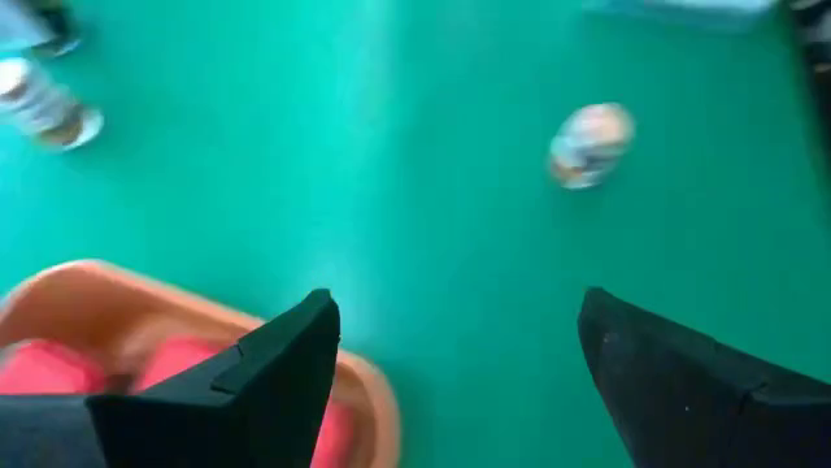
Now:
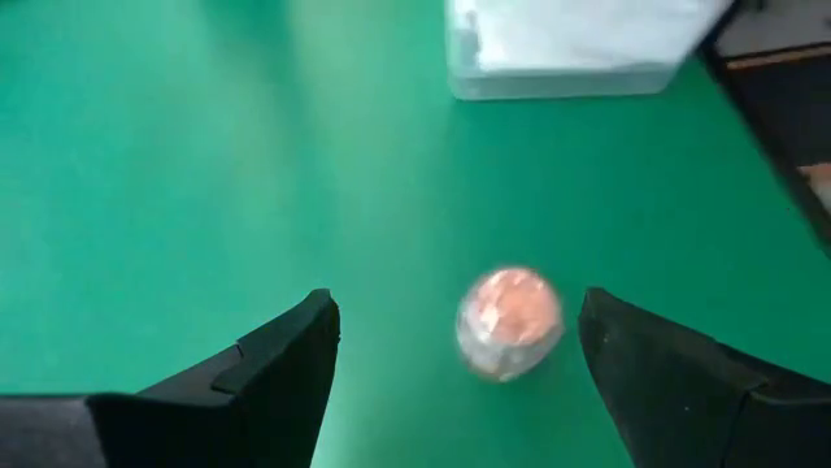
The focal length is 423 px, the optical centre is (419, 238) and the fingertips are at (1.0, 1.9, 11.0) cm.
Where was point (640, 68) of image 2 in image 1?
[728, 12]
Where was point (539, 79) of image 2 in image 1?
[649, 8]
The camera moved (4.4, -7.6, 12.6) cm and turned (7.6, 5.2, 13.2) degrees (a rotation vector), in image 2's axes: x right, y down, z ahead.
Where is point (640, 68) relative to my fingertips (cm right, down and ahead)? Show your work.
In image 1: (728, 12)
Lens distortion: small, but there's too little parallax to triangulate reliably
Estimated depth ≈ 26.6 cm
Right of the camera ≈ 14.1 cm
Down from the camera ≈ -10.8 cm
Offset = (right, down, depth) - fingertips = (14.1, -10.8, 26.6) - (1.0, 1.9, 11.0) = (13.1, -12.7, 15.6) cm
If I closed now, would that point be between the fingertips? no
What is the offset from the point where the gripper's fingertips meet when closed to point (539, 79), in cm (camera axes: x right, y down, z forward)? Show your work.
In image 1: (649, 8)
Lens distortion: small, but there's too little parallax to triangulate reliably
Estimated depth ≈ 28.3 cm
Right of the camera = (x - centre x) * depth / focal length = (539 - 419) * 28.3 / 423 = 8.0 cm
Down from the camera = (y - centre y) * depth / focal length = (79 - 238) * 28.3 / 423 = -10.6 cm
Offset = (right, down, depth) - fingertips = (8.0, -10.6, 28.3) - (1.0, 1.9, 11.0) = (7.0, -12.5, 17.3) cm
If I closed now, would that point be between the fingertips? no
